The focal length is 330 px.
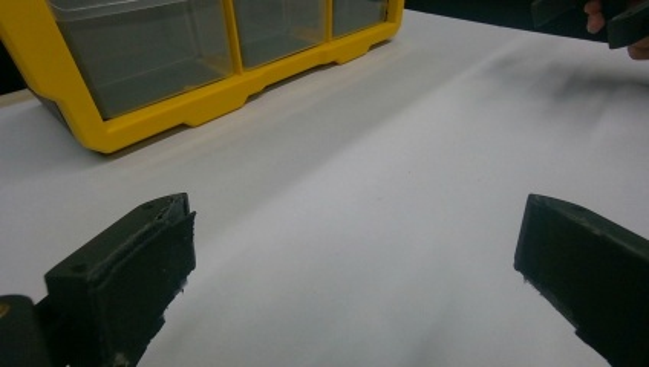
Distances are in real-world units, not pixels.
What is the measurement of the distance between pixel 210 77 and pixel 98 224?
0.147m

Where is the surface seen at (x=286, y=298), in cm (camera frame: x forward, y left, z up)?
(15.9, 1.8, -5.5)

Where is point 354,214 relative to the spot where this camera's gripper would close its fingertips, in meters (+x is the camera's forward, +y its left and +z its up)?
(0.089, -0.009, -0.011)

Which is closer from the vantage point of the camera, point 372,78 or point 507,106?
point 507,106

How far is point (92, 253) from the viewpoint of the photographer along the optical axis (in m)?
0.063

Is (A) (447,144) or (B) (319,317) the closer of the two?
(B) (319,317)

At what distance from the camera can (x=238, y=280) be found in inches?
6.57

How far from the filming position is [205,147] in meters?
0.256

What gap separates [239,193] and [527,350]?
0.173 metres

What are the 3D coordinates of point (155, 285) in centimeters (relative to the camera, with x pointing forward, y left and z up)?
(7.4, 3.8, -2.3)

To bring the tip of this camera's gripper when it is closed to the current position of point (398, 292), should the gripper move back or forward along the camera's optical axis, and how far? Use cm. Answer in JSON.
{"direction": "forward", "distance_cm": 4.9}

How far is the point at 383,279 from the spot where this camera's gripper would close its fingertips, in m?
0.071

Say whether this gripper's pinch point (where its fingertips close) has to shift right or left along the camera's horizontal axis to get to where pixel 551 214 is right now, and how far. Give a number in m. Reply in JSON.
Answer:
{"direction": "right", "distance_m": 0.034}

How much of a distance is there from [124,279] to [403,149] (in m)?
0.219

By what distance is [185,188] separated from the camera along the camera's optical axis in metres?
0.219

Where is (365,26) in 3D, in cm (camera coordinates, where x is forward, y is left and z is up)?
(40.6, -5.0, 19.3)

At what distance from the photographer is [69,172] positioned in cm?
23.2

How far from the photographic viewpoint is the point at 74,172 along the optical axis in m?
0.232

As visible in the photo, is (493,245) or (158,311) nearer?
(158,311)

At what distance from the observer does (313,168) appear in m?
0.236

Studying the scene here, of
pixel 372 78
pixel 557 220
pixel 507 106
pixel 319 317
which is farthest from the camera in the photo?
pixel 372 78

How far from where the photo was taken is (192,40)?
0.253 metres

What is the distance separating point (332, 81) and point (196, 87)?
5.48 inches

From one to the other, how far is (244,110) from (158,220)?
23.7 centimetres

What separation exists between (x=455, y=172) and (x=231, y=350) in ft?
0.593

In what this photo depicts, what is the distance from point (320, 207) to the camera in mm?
207

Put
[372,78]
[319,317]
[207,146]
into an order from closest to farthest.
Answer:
[319,317] → [207,146] → [372,78]
